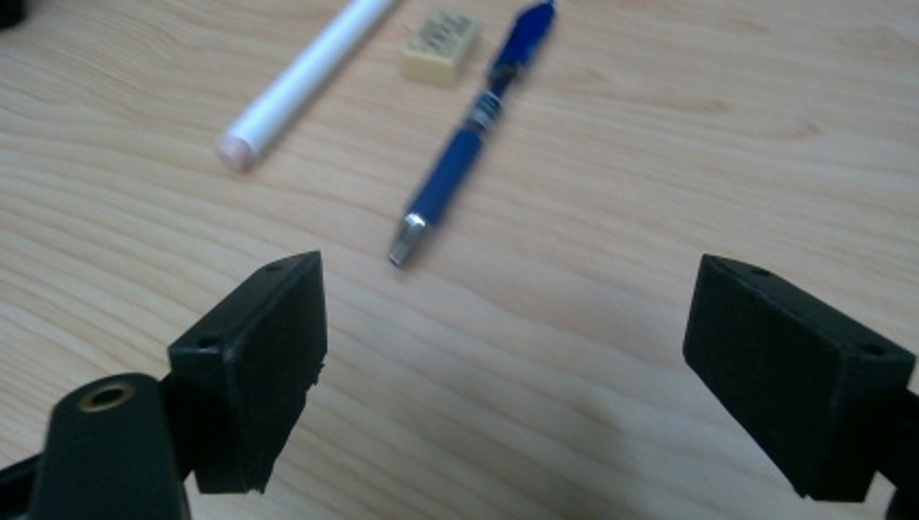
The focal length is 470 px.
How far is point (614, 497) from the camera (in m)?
0.111
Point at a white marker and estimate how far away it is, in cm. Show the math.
Position in the image: (263, 122)
Opposite edges: (290, 63), (317, 88)
Apparent size = sqrt((317 - 290)**2 + (88 - 63)**2) = 37 px
Actual size ~ 1.4 cm
Distance = focal length * actual size / apparent size = 470 * 1.4 / 37 = 17.8 cm
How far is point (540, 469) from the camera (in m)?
0.115
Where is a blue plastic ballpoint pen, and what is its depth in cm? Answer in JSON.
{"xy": [445, 180], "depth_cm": 15.3}
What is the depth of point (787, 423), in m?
0.071
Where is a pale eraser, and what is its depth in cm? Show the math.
Position in the image: (438, 48)
Opposite edges: (412, 35), (465, 60)
Apparent size = sqrt((465 - 412)**2 + (60 - 35)**2) = 59 px
Actual size ~ 2.4 cm
Distance = focal length * actual size / apparent size = 470 * 2.4 / 59 = 19.1 cm
